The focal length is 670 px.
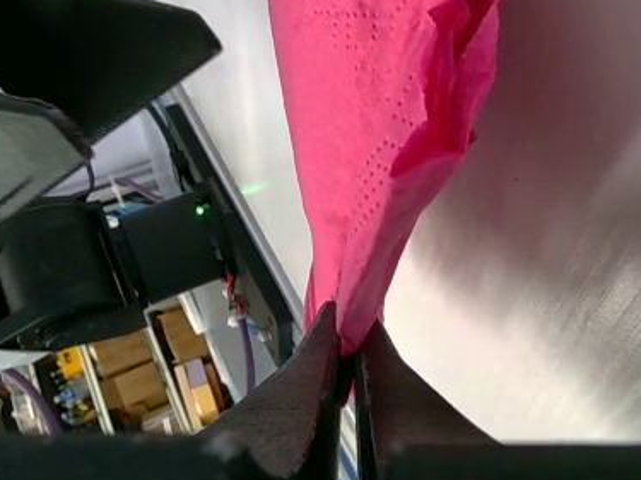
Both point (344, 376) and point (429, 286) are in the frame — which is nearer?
point (344, 376)

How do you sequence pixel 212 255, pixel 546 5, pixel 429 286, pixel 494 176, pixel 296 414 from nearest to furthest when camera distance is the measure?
pixel 296 414
pixel 546 5
pixel 494 176
pixel 429 286
pixel 212 255

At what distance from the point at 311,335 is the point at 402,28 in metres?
0.055

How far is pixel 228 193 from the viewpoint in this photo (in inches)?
16.91

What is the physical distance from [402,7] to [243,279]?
0.341m

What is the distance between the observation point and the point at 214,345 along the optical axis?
0.890 meters

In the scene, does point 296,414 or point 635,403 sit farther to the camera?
point 635,403

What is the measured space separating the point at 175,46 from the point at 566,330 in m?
0.123

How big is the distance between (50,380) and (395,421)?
13.375 ft

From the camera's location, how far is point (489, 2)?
94 millimetres

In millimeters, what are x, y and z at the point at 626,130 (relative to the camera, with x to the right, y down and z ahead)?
(48, -17, 101)

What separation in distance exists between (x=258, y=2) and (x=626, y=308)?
180 millimetres

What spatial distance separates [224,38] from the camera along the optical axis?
12.10 inches

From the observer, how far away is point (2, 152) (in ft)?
0.445

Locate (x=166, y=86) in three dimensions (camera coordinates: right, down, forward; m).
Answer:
(-0.043, -0.043, 0.191)

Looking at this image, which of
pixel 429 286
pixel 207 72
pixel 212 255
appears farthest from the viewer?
pixel 212 255

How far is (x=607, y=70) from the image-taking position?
0.100m

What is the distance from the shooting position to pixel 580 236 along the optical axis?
0.397 feet

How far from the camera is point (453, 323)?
0.187 meters

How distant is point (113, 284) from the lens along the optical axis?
1.319ft

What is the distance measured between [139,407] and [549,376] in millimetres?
3981

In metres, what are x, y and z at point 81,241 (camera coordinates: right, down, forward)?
(-0.139, 0.001, 0.398)

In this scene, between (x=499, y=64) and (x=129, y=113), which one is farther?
(x=129, y=113)
